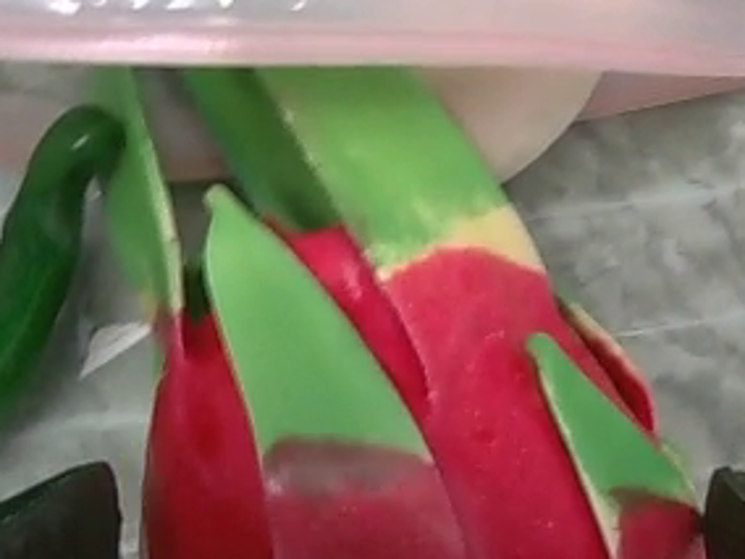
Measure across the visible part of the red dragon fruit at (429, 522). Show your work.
Actual size ~ 7.5 cm
Opposite edges: (145, 547), (694, 499)
Apparent size = sqrt((694 - 145)**2 + (547 - 499)**2) = 551 px
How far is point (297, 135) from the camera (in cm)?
14.1
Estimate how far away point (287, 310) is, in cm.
13.0
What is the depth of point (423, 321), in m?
0.135
